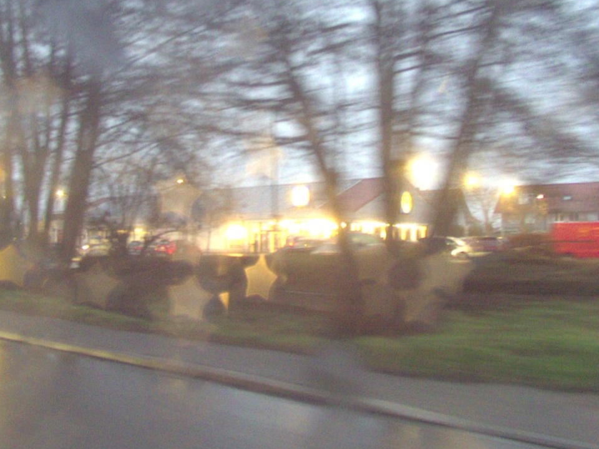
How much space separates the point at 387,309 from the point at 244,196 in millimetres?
13256

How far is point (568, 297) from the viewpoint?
12.0 m

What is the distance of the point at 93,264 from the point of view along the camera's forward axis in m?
24.7

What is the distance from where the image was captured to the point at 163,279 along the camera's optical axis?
21.0 m

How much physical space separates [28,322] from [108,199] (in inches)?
565

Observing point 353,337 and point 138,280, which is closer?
point 353,337

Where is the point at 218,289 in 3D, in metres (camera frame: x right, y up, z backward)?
(-2.32, -1.79, -17.45)

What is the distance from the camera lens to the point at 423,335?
1093 centimetres

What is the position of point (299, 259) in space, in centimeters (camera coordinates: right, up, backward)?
(-5, -110, -2025)

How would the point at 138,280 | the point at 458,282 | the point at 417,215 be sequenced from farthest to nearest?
the point at 138,280 > the point at 458,282 > the point at 417,215

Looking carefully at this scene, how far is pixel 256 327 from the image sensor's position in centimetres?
1419

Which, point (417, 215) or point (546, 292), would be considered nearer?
point (417, 215)

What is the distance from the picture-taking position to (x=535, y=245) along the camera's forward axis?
19210 millimetres

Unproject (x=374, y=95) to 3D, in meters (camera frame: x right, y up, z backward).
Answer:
(1.37, 2.34, -11.87)

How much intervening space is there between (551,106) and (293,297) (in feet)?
30.6

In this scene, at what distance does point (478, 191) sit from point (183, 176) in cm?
1404

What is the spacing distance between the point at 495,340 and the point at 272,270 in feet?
30.4

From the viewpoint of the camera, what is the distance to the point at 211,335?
1401 centimetres

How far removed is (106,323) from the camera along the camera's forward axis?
10654 mm

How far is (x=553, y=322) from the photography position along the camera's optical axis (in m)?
10.2

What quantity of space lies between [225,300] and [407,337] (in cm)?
740

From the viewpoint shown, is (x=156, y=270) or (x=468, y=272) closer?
(x=468, y=272)

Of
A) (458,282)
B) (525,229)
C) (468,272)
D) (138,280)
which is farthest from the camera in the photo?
(138,280)
